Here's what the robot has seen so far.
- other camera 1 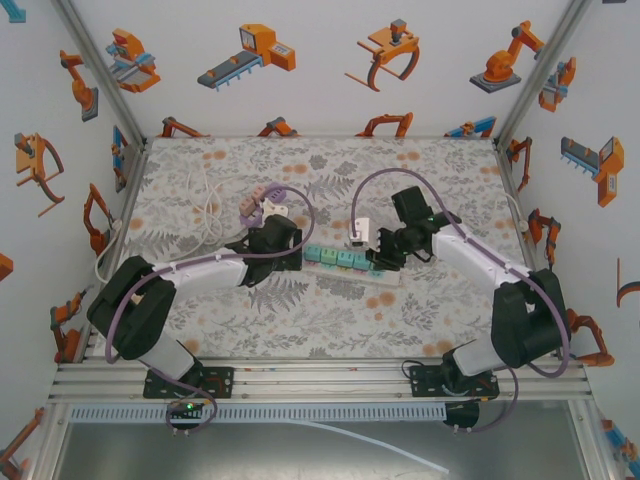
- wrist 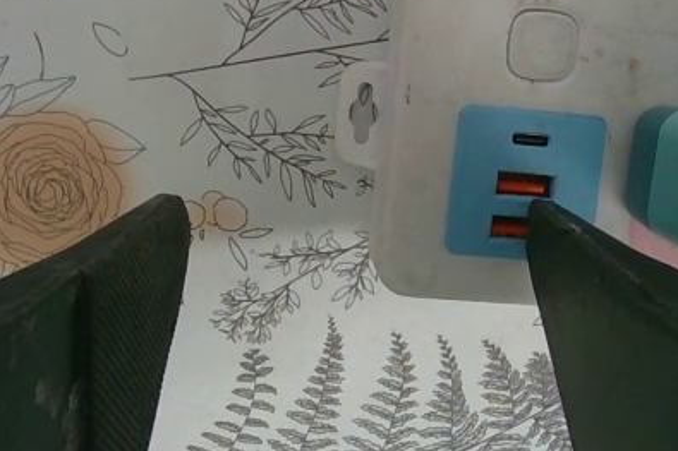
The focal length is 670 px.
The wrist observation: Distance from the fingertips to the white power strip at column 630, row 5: 7.5 cm.
